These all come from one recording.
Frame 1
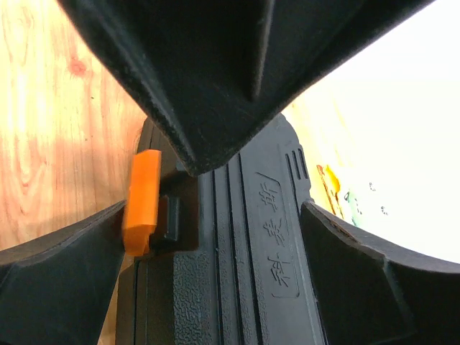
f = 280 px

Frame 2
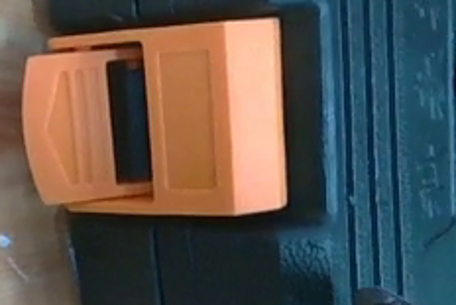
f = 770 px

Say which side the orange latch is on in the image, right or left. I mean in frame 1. left
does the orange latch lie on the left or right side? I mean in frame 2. left
